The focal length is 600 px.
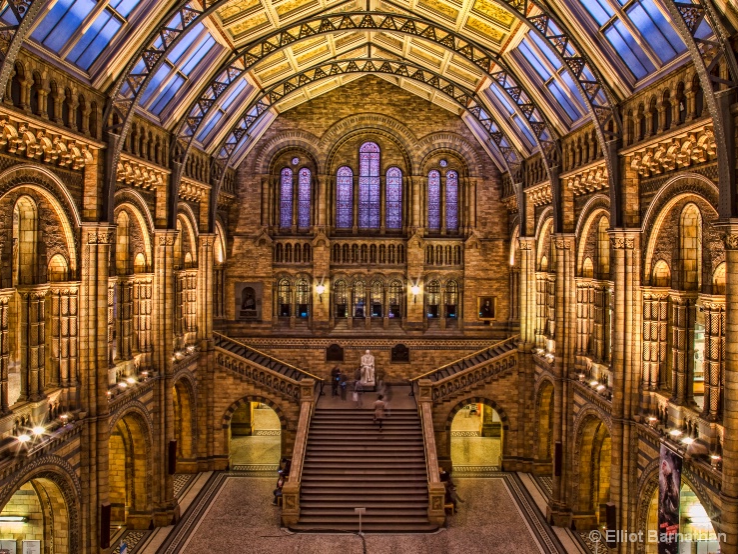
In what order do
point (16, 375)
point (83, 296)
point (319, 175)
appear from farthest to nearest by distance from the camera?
point (319, 175) > point (16, 375) > point (83, 296)

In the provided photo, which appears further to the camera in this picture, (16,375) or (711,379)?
(16,375)

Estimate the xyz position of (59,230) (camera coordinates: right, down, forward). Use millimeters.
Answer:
(-8291, -1244, 15963)

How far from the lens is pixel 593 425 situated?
2077 centimetres

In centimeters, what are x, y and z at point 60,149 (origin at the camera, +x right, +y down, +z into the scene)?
(-783, -323, 1512)

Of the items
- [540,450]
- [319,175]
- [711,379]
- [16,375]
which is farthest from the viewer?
[319,175]

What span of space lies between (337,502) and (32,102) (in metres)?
16.3

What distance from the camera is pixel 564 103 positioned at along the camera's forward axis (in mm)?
21002

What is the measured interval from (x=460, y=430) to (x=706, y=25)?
84.9 ft

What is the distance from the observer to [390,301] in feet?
111

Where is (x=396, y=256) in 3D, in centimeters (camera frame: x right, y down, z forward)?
(156, -115, 3344)

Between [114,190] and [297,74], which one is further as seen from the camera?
[297,74]

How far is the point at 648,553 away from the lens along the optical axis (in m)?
16.1

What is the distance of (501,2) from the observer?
16994 millimetres

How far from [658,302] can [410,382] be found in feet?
56.4

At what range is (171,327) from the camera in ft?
74.1

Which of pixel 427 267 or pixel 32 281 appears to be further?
pixel 427 267

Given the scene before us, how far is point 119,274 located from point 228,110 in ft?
32.4

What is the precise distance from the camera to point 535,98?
22234mm

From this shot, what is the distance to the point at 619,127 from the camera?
56.1ft

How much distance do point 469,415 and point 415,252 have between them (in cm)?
1145

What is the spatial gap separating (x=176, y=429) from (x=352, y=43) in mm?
19311

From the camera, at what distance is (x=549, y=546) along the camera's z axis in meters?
19.8
